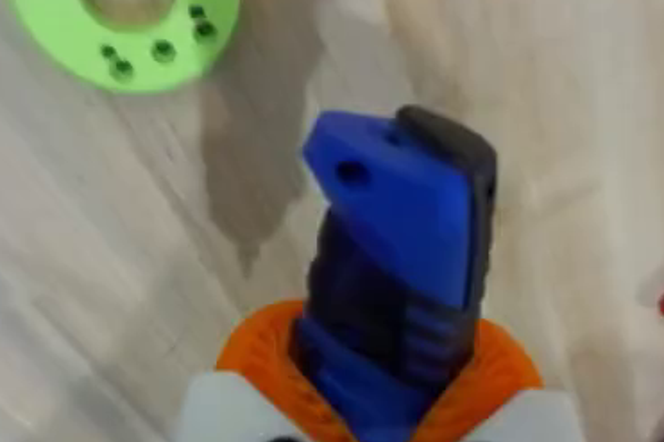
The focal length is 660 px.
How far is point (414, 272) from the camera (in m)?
0.160
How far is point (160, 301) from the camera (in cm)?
36.6
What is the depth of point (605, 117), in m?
0.376
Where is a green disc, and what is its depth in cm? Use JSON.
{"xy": [138, 61], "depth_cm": 27.6}
